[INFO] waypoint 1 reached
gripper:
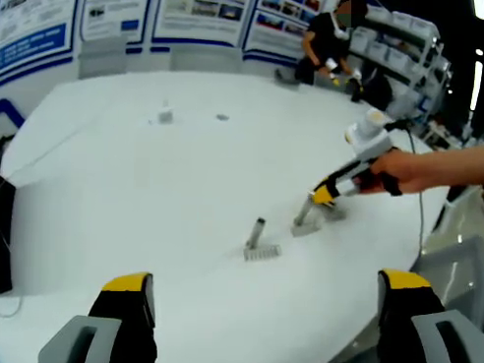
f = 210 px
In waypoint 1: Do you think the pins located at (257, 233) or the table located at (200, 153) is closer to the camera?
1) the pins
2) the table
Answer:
1)
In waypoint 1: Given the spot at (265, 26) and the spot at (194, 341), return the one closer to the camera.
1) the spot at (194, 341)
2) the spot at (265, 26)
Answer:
1)
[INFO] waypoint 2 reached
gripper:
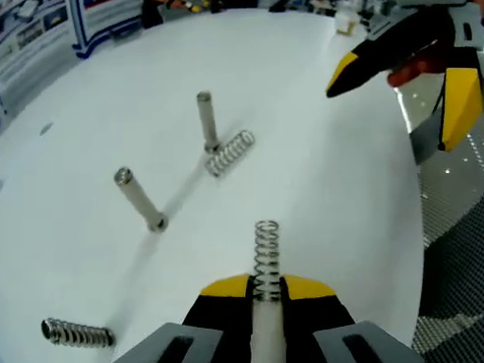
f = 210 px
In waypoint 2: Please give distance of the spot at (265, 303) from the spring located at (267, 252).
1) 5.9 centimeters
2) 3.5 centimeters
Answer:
2)
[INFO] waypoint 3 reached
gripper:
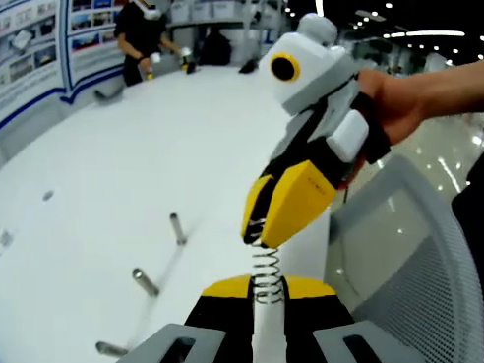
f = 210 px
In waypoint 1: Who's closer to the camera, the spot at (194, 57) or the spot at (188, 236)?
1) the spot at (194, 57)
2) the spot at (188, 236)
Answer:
2)
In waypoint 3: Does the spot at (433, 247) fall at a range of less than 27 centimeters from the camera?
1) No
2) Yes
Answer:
2)
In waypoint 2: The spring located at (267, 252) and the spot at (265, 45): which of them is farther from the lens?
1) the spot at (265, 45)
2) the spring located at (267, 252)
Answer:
1)
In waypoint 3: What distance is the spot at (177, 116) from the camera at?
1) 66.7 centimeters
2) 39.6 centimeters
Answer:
1)
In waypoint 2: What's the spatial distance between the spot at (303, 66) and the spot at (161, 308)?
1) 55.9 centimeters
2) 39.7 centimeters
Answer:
2)
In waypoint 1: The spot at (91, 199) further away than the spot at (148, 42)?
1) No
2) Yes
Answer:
1)
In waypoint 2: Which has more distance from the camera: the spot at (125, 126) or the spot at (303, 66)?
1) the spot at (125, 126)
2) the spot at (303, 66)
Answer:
2)
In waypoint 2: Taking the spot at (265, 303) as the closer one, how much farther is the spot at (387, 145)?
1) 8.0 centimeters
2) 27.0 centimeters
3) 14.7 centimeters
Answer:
1)
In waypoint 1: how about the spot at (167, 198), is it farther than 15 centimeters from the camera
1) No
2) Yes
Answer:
2)
